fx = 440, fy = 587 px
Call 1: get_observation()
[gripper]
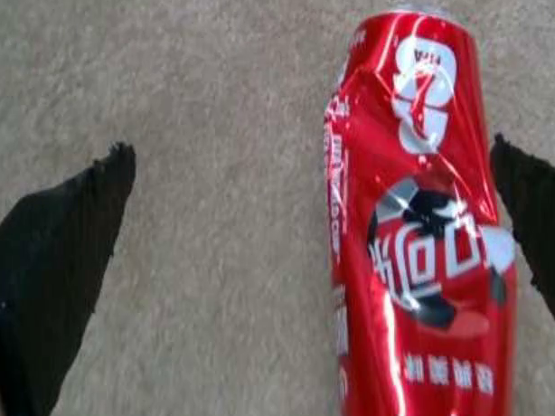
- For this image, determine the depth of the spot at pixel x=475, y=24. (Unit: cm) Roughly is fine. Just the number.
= 22
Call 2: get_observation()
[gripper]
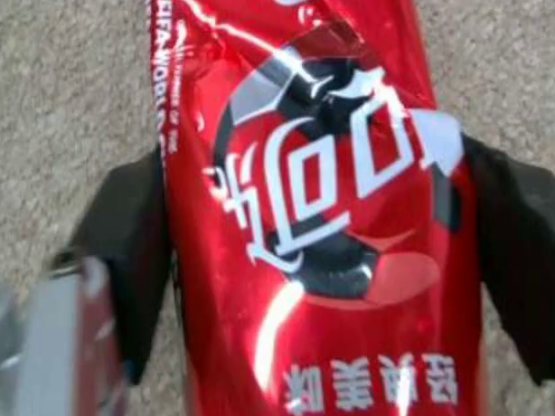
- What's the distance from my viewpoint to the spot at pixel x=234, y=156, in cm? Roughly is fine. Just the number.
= 9
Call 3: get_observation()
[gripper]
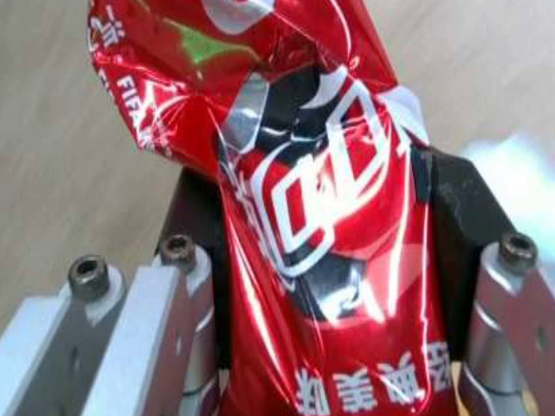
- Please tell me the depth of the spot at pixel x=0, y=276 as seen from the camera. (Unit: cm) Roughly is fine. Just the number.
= 30
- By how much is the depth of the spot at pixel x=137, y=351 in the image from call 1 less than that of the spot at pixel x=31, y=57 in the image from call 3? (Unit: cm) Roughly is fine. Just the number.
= 19
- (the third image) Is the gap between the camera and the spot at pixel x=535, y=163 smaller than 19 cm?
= no
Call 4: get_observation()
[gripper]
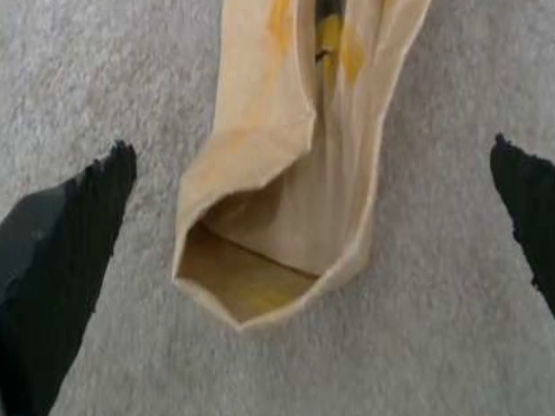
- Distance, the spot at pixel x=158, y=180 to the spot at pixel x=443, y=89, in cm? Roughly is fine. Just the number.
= 14
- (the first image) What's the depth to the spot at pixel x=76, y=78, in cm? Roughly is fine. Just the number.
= 23
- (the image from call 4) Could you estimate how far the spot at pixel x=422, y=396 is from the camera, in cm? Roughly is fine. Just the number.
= 17
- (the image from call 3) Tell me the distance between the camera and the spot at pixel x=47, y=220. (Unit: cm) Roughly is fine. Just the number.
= 32
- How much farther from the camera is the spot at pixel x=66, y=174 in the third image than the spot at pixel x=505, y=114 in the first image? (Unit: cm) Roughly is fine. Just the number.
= 13
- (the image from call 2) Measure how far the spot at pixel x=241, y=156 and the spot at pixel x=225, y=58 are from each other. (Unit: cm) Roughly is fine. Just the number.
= 2
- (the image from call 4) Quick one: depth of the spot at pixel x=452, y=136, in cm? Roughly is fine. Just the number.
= 18
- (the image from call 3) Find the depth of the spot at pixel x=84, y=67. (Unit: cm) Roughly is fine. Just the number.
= 39
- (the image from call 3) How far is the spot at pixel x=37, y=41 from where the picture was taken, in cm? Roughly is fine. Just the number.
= 40
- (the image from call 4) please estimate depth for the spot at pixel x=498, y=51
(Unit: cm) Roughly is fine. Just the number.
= 18
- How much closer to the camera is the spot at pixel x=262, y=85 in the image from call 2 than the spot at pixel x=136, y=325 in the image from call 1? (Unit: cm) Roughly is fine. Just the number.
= 11
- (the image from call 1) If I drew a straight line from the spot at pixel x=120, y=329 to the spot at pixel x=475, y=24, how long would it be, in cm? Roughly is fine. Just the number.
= 21
